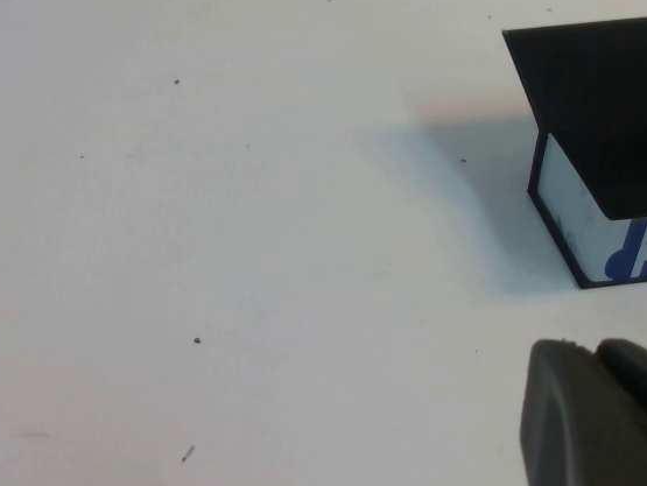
Subtracting the depth of the spot at (110, 485) from that of the spot at (472, 225) gives 0.087 m.
Subtracting the depth of the spot at (450, 400) from that of the spot at (429, 175) gives 0.098 m.
The range from the camera to the spot at (322, 234) is 0.330 m.
The spot at (605, 122) lies at roughly 0.301 m from the camera.
Relative to the camera, the spot at (433, 319) sits at a depth of 0.289 m.
distance from the spot at (605, 122) to the spot at (472, 225) is roughly 0.071 m
